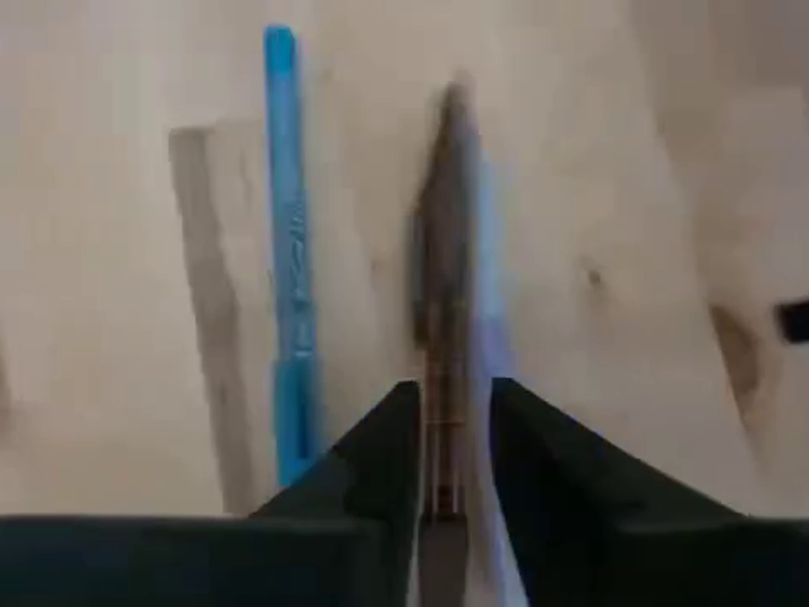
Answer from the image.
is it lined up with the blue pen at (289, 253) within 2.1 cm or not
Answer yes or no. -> No.
